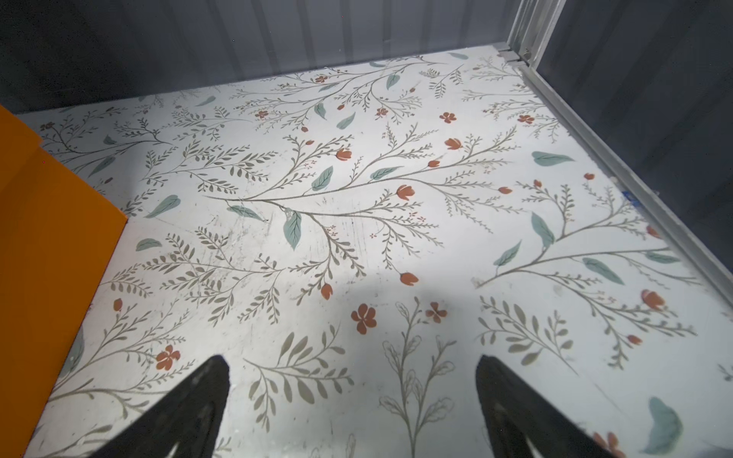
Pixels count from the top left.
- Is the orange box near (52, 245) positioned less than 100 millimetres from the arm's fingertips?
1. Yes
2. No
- 2
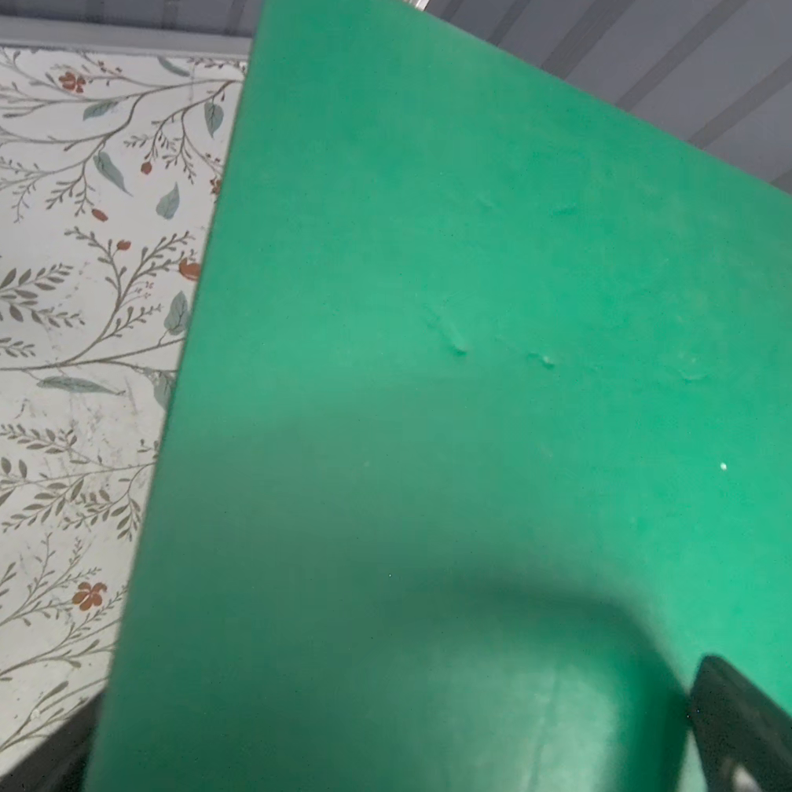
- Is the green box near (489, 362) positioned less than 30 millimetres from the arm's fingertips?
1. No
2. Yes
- 1
